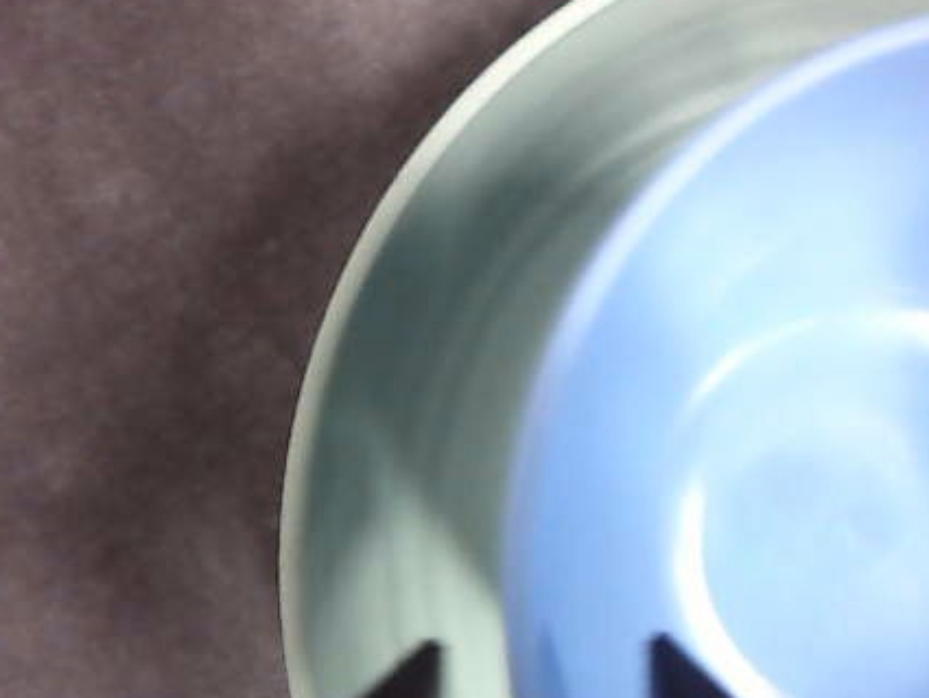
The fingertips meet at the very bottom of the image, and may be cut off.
In the picture from the camera on the wrist, what's the up/down difference between the blue bowl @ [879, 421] and the gripper's direction line in mm? Positive means down.
-12
What side-to-side motion aligns the claw with the blue bowl in mm? Use signs: + is right.
56
Along the viewing direction, how far away is the blue bowl in mm?
172
